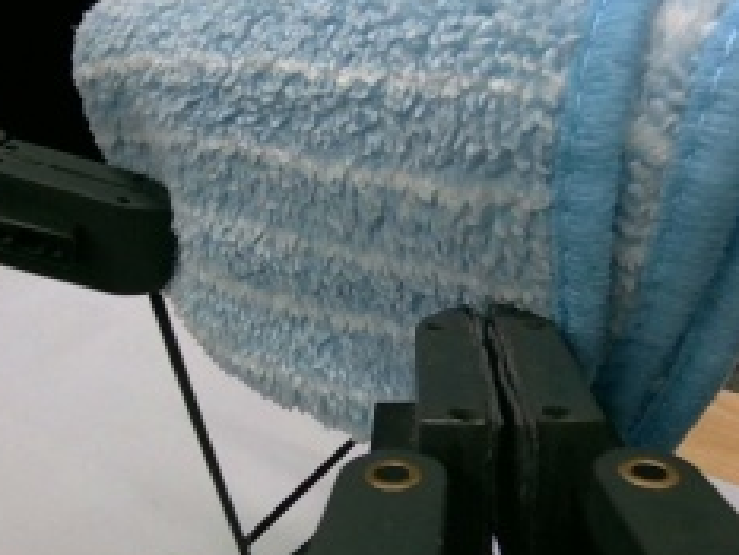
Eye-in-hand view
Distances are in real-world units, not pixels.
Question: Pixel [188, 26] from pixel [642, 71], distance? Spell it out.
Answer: Nine centimetres.

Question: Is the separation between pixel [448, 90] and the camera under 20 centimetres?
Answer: Yes.

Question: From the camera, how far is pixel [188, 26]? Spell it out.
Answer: Fifteen centimetres.

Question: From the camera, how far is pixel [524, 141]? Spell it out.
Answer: Eleven centimetres.

